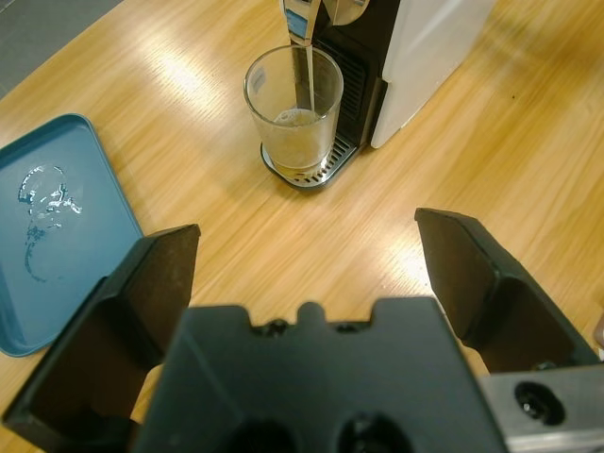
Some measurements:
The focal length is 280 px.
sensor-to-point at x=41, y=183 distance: 30.9cm.
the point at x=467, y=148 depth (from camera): 30.6cm.
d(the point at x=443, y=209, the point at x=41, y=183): 44.2cm.
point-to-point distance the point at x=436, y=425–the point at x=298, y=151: 22.0cm.
